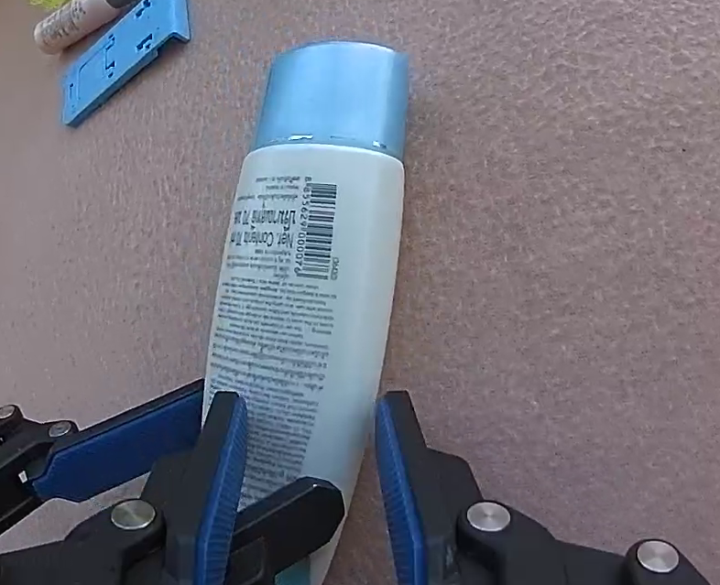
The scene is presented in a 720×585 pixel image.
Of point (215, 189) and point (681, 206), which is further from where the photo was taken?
point (215, 189)

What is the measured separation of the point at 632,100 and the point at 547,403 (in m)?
0.08

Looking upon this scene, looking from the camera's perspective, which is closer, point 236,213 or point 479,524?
point 479,524

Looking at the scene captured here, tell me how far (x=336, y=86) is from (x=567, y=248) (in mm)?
68

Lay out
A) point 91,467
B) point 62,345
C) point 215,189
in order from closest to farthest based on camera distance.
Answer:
point 91,467 < point 215,189 < point 62,345

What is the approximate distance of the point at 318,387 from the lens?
0.13 metres

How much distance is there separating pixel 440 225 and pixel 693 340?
70 mm

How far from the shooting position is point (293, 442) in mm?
126

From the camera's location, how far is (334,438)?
0.409 ft

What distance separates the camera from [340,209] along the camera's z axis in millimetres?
128

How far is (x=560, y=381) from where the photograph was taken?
0.406ft

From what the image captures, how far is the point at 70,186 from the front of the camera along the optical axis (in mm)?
221

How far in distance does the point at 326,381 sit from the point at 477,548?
5.9 cm

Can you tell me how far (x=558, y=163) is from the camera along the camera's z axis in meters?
0.13

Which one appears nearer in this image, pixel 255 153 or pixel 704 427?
pixel 704 427

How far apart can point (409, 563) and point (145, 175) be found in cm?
17.1

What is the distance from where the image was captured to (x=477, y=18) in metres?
0.15

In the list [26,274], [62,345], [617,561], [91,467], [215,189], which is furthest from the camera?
[26,274]

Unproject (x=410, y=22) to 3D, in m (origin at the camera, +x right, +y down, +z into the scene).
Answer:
(0.017, -0.082, 0.158)

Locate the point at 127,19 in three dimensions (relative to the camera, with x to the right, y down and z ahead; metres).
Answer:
(-0.102, -0.121, 0.215)

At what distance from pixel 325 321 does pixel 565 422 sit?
6.0 centimetres

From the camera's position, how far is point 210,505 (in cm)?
8.3

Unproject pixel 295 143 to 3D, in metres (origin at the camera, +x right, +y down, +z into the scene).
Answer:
(-0.015, -0.036, 0.131)
